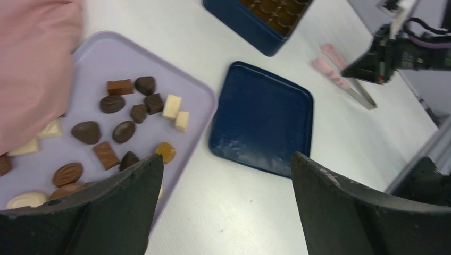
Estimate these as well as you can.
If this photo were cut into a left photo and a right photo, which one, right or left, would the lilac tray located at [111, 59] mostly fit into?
Left

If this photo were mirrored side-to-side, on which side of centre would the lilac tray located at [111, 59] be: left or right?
Right

